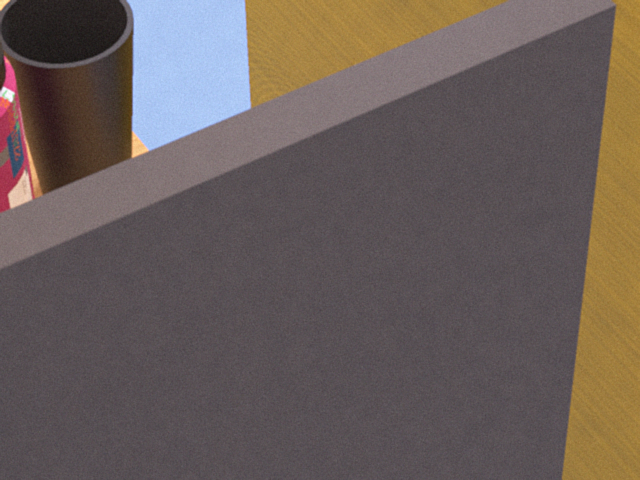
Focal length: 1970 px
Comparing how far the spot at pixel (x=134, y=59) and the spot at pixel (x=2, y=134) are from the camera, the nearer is the spot at pixel (x=2, y=134).
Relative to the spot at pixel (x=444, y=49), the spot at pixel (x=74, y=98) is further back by 34.3 cm.
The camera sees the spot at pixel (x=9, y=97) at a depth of 87.8 cm.
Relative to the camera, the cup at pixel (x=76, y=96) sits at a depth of 94.4 cm.
